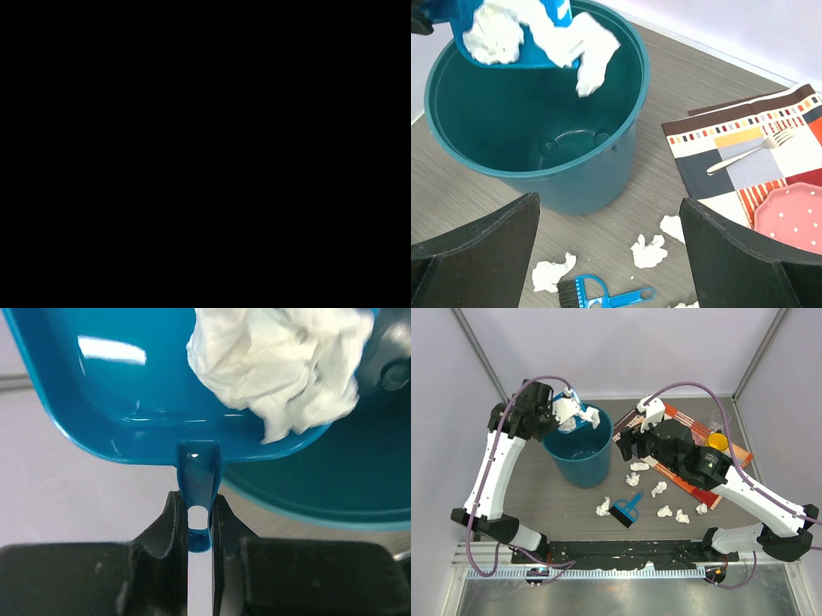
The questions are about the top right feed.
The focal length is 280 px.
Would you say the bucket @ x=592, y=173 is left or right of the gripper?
Left.
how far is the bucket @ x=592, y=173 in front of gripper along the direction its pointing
11.1 cm.
